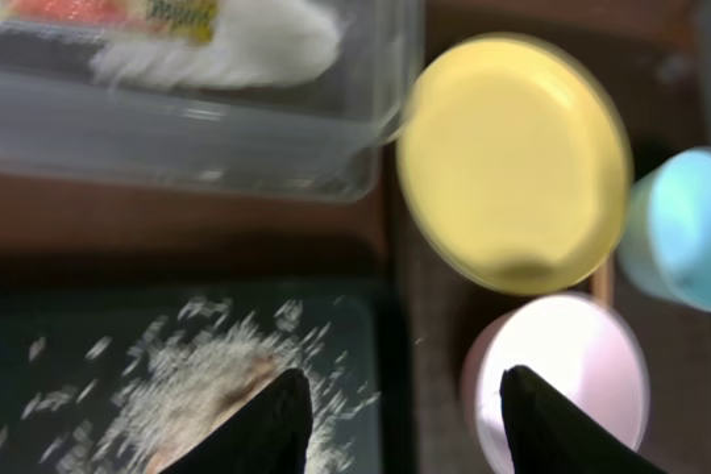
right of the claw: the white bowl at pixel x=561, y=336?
yes
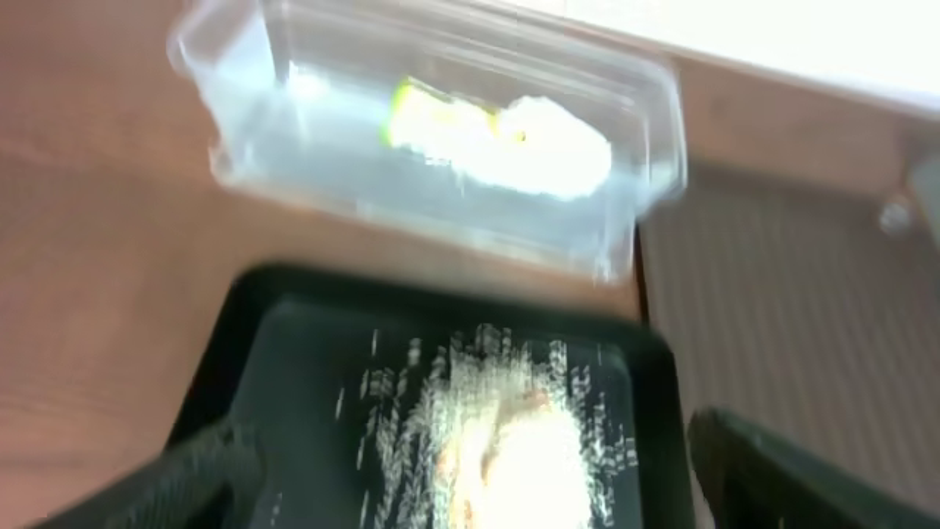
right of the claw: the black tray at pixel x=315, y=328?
no
